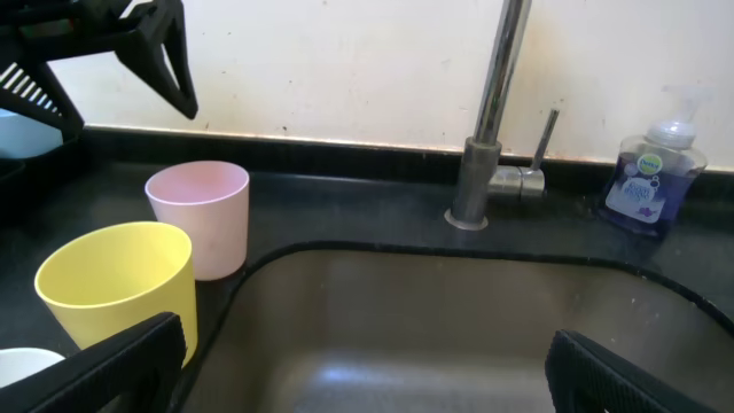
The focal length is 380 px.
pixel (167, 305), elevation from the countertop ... 63 mm
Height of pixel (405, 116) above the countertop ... 81 mm
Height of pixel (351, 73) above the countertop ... 126 mm
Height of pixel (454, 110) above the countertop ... 92 mm
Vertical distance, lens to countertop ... 229 mm
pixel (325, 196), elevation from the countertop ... 0 mm
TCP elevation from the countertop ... 148 mm
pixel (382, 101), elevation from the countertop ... 96 mm
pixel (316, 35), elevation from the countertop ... 164 mm
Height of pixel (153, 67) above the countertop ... 173 mm
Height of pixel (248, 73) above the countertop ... 118 mm
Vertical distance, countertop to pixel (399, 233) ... 0 mm
